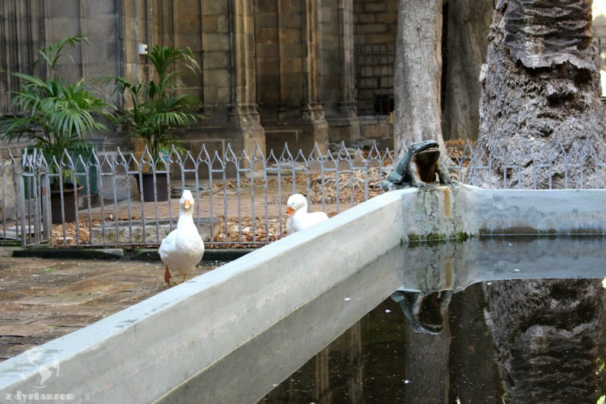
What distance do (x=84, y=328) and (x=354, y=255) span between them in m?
3.65

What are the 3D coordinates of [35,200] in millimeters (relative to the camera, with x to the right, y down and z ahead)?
(-2626, -12, 9656)

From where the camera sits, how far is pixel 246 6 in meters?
17.4

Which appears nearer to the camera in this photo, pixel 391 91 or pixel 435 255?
pixel 435 255

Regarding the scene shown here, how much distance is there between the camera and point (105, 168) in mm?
14000

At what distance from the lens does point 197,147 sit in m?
17.3

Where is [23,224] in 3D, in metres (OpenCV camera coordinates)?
(-2.65, 0.21, 9.36)

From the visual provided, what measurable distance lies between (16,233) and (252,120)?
8237 millimetres

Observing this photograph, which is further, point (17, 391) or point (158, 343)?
point (158, 343)

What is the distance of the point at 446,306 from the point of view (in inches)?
274

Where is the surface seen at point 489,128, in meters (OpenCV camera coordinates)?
(2.16, -0.85, 11.39)

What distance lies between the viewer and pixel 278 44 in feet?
69.2

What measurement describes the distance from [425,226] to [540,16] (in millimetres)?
3172

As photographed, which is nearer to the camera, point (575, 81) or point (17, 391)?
point (17, 391)

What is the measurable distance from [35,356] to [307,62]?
17.7 m

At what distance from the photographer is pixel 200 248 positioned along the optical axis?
758cm

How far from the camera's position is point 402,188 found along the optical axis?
30.0 feet

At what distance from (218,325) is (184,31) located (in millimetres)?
12916

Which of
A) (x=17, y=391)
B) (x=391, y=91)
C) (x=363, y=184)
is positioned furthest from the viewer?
(x=391, y=91)

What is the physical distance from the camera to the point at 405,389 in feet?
16.5

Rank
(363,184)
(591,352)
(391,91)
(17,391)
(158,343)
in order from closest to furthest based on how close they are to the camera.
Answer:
(17,391)
(158,343)
(591,352)
(363,184)
(391,91)

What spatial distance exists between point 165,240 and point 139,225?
2.76m

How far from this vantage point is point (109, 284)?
25.7ft
